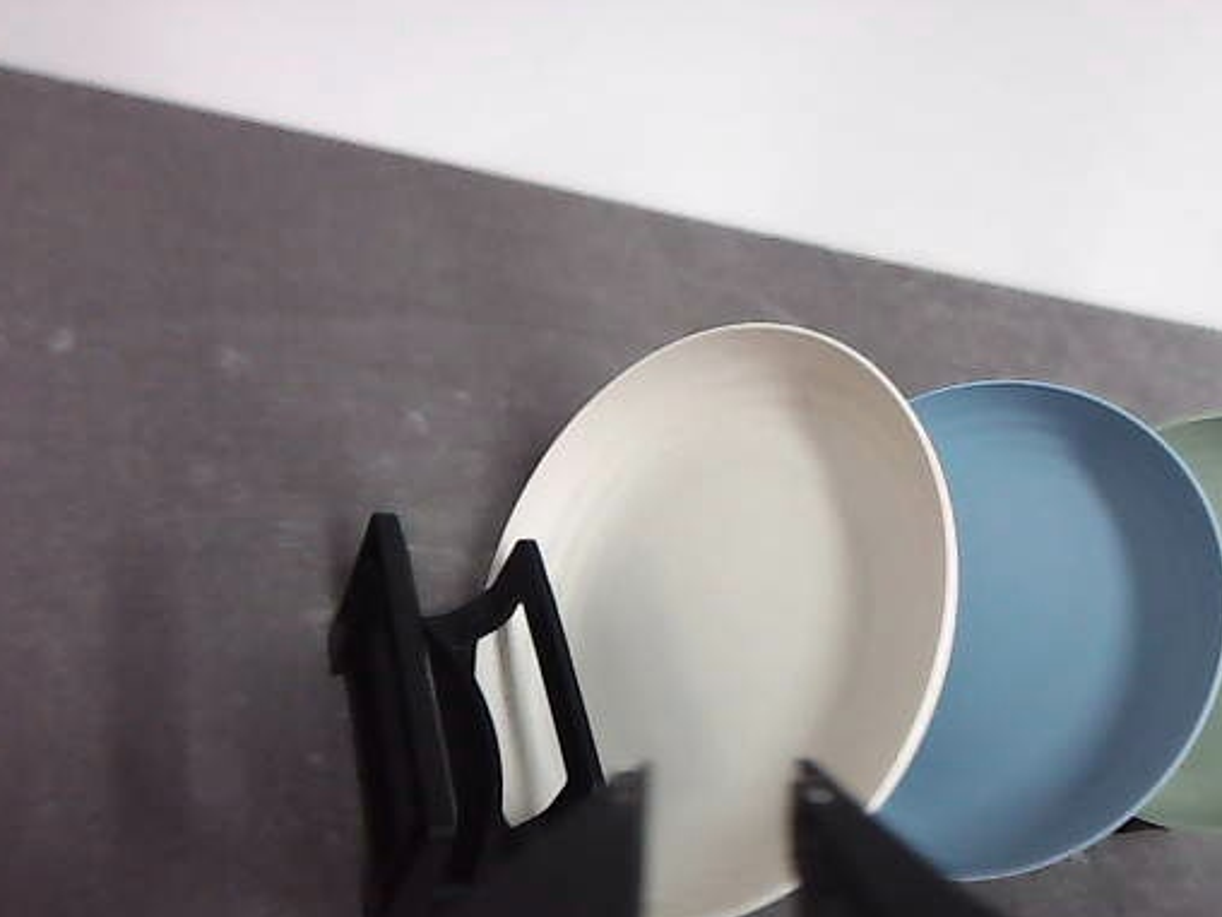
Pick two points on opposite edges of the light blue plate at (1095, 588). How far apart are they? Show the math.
True size ≈ 18.0 cm
Edges: (1045, 862), (1081, 394)
Size in pixels = sqrt((1081 - 1045)^2 + (862 - 394)^2) = 469 px
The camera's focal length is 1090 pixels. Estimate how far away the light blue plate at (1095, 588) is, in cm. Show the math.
Depth = focal length * true size / size in pixels = 1090 * 18.0 / 469 = 41.8 cm
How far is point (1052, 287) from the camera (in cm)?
90.4
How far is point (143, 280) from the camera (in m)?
0.497
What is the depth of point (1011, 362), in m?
0.805
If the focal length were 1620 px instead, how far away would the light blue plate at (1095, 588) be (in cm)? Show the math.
Depth = focal length * true size / size in pixels = 1620 * 18.0 / 469 = 62.2 cm
